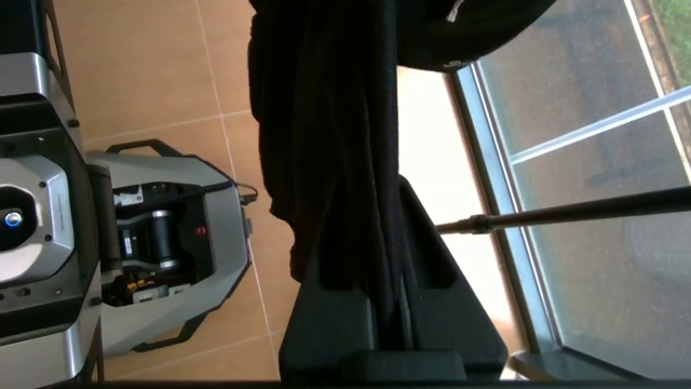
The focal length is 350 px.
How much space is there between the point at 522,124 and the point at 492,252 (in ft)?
1.703

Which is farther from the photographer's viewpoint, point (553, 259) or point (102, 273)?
point (553, 259)

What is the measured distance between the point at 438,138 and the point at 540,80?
1.328ft

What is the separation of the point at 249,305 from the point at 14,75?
0.998 metres

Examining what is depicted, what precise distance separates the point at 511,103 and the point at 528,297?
0.773m

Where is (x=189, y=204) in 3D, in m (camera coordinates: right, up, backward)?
(-0.464, -0.027, -1.034)

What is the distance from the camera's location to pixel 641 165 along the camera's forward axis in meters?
0.971

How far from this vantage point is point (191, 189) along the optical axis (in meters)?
1.023

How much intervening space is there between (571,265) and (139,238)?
1490mm

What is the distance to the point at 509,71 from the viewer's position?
1.352 m

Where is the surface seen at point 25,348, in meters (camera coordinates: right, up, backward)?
(-0.340, -0.162, -0.364)

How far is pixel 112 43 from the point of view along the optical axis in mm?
1256

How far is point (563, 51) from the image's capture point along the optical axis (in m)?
1.112

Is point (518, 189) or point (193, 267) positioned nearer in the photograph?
point (193, 267)

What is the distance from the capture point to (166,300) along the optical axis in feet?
3.258

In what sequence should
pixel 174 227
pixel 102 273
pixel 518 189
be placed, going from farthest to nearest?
pixel 518 189 > pixel 174 227 > pixel 102 273

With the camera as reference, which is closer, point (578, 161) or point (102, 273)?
point (102, 273)

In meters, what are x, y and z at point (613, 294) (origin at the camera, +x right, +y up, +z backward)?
(0.911, -0.335, -1.173)

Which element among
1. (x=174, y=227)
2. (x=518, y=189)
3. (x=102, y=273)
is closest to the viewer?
(x=102, y=273)

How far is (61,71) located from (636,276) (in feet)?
4.892

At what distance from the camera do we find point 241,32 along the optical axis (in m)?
1.338

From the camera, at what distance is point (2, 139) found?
1.329 ft

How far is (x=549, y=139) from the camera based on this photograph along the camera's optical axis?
1.266 metres
